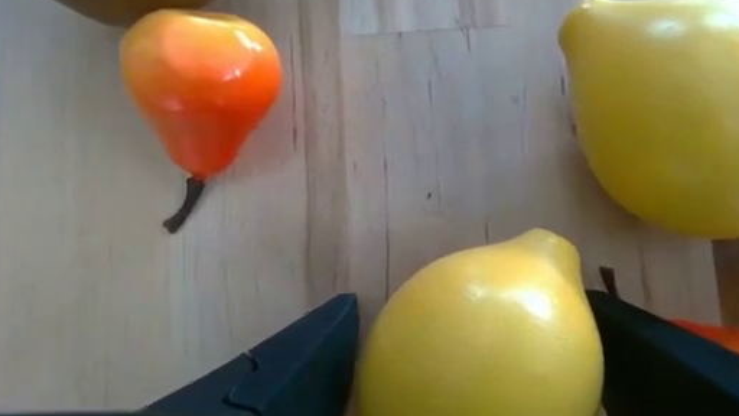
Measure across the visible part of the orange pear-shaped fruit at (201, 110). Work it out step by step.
True span ≈ 2.6 cm
Edges: (152, 125), (280, 89)
Apparent span = √((280 - 152)² + (125 - 89)²) = 133 px
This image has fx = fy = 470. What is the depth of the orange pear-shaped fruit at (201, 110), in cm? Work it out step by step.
Distance = focal length × true span / apparent span = 470 × 2.6 / 133 = 9.2 cm
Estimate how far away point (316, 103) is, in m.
0.106
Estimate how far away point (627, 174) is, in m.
0.085
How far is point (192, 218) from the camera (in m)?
0.103
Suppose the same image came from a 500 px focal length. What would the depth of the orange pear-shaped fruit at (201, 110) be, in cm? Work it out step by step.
Distance = focal length × true span / apparent span = 500 × 2.6 / 133 = 9.8 cm
